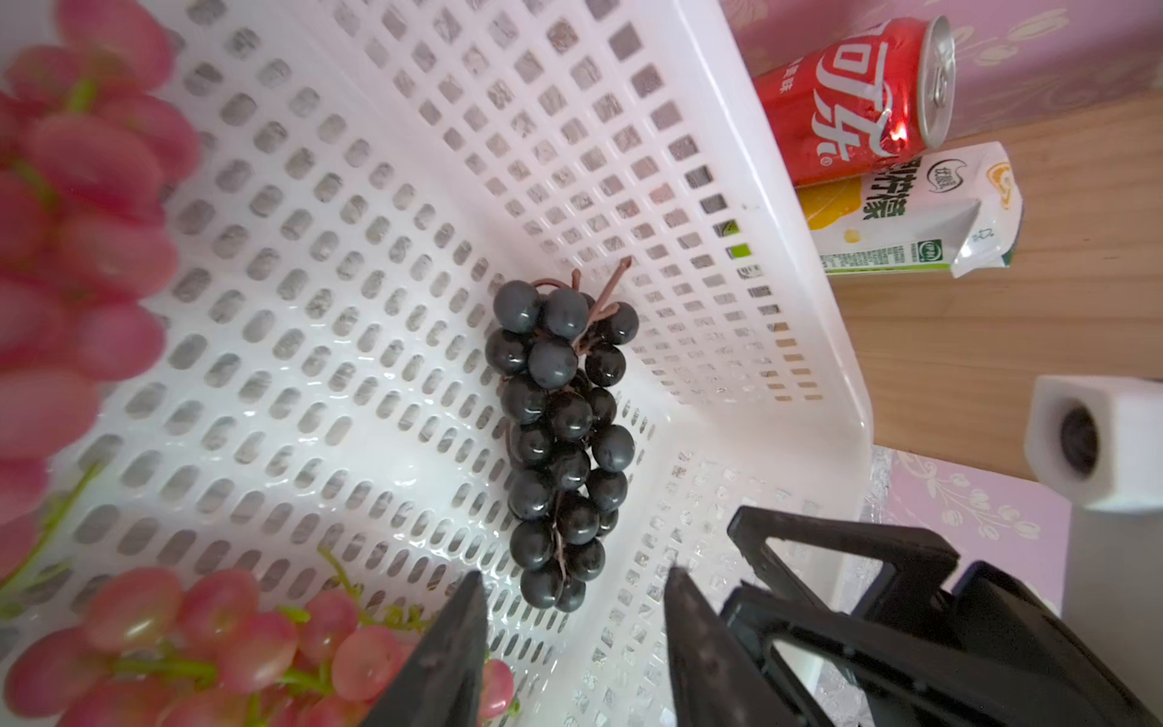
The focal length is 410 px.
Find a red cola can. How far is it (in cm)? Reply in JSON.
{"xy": [858, 104], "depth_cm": 19.5}
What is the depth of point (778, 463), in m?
0.234
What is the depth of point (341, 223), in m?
0.142
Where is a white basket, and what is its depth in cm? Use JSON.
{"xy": [442, 147], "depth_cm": 14.9}
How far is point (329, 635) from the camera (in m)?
0.132
